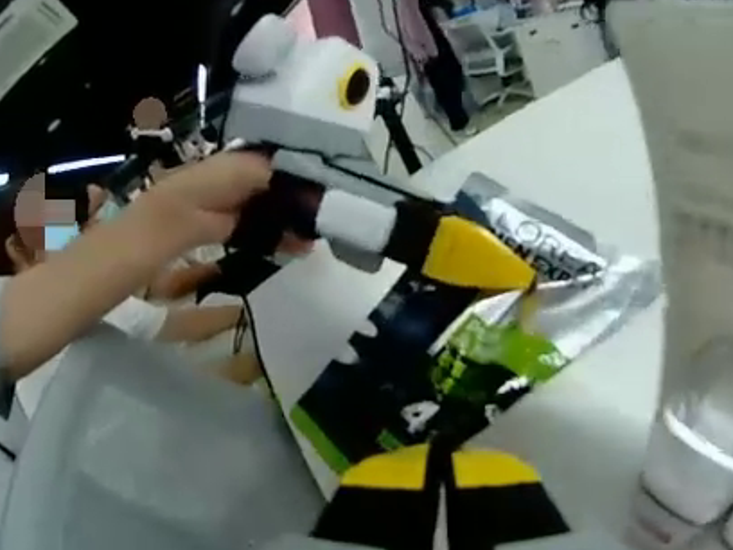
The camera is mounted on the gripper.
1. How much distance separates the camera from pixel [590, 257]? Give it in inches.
5.6 inches
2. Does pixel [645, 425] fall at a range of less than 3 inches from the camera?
no
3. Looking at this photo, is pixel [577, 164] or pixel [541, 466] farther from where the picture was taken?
pixel [577, 164]
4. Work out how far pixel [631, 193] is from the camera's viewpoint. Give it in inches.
11.0 inches
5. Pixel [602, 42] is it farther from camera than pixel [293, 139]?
yes
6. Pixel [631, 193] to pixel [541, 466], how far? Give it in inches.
10.4 inches
